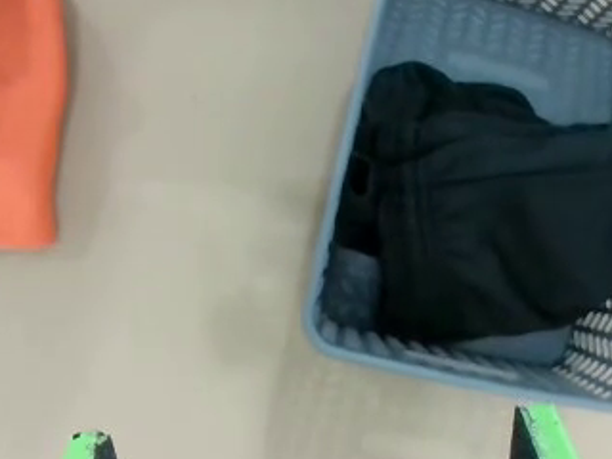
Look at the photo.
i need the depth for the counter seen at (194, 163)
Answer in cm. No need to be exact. ~53 centimetres
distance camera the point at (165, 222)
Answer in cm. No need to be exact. ~52 centimetres
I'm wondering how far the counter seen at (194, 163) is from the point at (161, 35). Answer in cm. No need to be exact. ~11 centimetres
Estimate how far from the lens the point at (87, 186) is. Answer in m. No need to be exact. ~0.53 metres
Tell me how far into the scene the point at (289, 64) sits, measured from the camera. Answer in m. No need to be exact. ~0.53 metres
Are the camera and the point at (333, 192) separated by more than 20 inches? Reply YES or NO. NO
